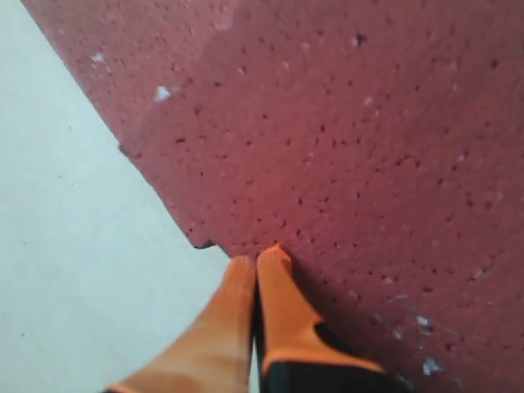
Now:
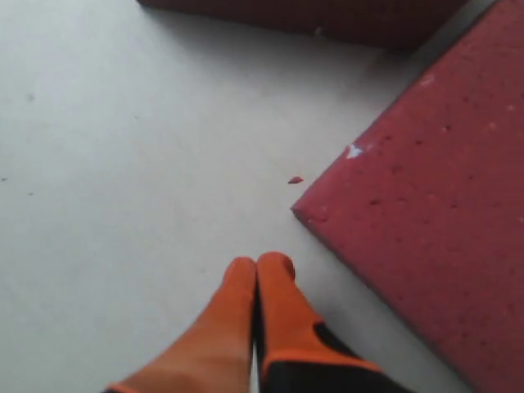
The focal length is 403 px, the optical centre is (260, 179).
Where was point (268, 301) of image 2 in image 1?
on the gripper
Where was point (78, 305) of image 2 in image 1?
[95, 257]
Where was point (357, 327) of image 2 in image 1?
hidden
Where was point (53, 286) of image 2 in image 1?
[83, 246]
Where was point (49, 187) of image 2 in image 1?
[78, 186]
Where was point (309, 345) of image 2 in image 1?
on the gripper
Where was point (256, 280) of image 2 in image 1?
on the gripper
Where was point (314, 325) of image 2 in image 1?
on the gripper
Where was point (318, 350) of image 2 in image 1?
on the gripper
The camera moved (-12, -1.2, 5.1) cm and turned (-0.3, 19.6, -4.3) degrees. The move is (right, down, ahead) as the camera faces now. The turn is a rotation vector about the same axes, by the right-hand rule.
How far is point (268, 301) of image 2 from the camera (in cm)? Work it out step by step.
In image 1: it moves with the camera, so can't triangulate
Depth by eye ≈ 9.0 cm
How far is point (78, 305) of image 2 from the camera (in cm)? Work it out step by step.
In image 1: (95, 257)
Lens distortion: small
With the camera's turn undone = (95, 257) rotated by (0.3, -19.6, 4.3) degrees = (-108, 252)
Shift in x = -108 − 78 = -186 px
Pixels from centre = -108 − 260 = -368 px
Depth = (focal length × move right − pixels from centre × move ahead) ÷ shift = (403 × (-12) − (-368) × 5.1) ÷ (-186) = (-4836 − (-1876.8)) ÷ (-186) = -2959.2 ÷ (-186) = 15.9 cm
